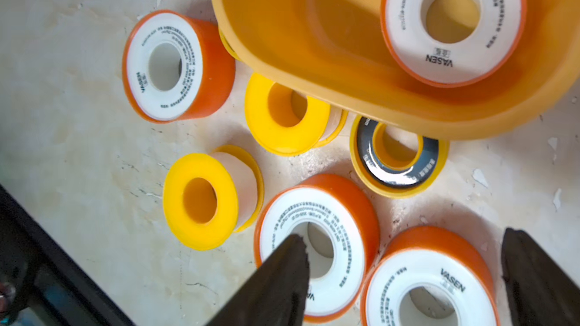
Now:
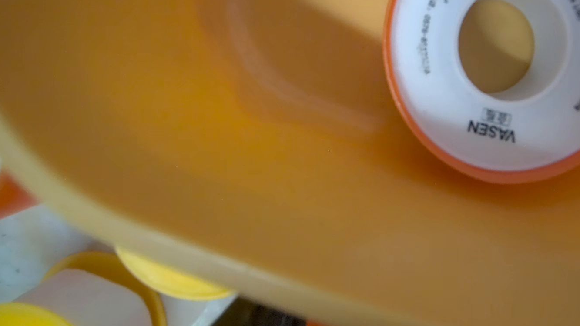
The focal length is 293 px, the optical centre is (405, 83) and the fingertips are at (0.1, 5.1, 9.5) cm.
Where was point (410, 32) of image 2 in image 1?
[395, 8]
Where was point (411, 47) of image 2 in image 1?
[396, 15]
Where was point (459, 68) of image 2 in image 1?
[420, 26]
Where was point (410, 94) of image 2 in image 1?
[395, 41]
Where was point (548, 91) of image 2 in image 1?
[470, 37]
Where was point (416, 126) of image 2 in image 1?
[399, 59]
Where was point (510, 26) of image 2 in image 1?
[465, 10]
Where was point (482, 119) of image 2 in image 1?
[434, 54]
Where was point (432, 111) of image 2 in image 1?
[407, 50]
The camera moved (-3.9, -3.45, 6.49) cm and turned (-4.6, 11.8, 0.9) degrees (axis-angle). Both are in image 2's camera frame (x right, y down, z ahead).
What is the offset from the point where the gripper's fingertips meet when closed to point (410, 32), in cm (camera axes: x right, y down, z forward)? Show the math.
Same point in image 1: (395, 8)
Lens distortion: small
With the camera's turn undone = (395, 8) rotated by (4.6, -11.8, -0.9) degrees = (331, -20)
Parallax in x = 331 - 410 = -79 px
Pixels from centre = 331 - 405 = -74 px
Depth = (focal length * move right - pixels from centre * move ahead) / parallax = (293 * (-3.9) - (-74) * 6.49) / (-79) = (-1142.7 - (-480.26)) / (-79) = -662.44 / (-79) = 8.4 cm
Right of the camera = (x - centre x) * depth / focal length = (410 - 405) * 8.4 / 293 = 0.1 cm
Down from the camera = (y - centre y) * depth / focal length = (32 - 83) * 8.4 / 293 = -1.5 cm
From the fingertips = (right, down, depth) - fingertips = (0.1, -1.5, 8.4) - (0.1, 5.1, 9.5) = (0.0, -6.6, -1.1) cm
Would closing now pinch that exact spot? no
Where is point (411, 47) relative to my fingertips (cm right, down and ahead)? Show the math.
Same point in image 1: (396, 15)
Lens distortion: small
With the camera's turn undone = (396, 15) rotated by (4.6, -11.8, -0.9) degrees = (332, -12)
Parallax in x = 332 - 411 = -79 px
Pixels from centre = 332 - 405 = -73 px
Depth = (focal length * move right - pixels from centre * move ahead) / parallax = (293 * (-3.9) - (-73) * 6.49) / (-79) = (-1142.7 - (-473.77)) / (-79) = -668.93 / (-79) = 8.5 cm
Right of the camera = (x - centre x) * depth / focal length = (411 - 405) * 8.5 / 293 = 0.2 cm
Down from the camera = (y - centre y) * depth / focal length = (47 - 83) * 8.5 / 293 = -1.0 cm
From the fingertips = (right, down, depth) - fingertips = (0.2, -1.0, 8.5) - (0.1, 5.1, 9.5) = (0.1, -6.1, -1.0) cm
Would closing now pinch that exact spot? no
